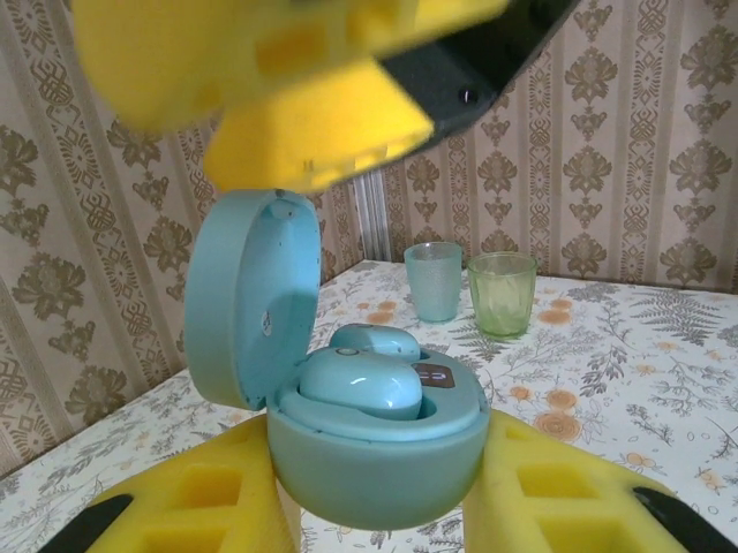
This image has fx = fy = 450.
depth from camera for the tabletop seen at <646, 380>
0.447 metres
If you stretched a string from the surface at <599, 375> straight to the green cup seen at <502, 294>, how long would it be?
0.133 metres
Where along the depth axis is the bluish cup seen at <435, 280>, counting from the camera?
0.589 metres
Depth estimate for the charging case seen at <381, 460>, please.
0.062 metres
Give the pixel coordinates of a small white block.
I can't tell, because I don't see any small white block.
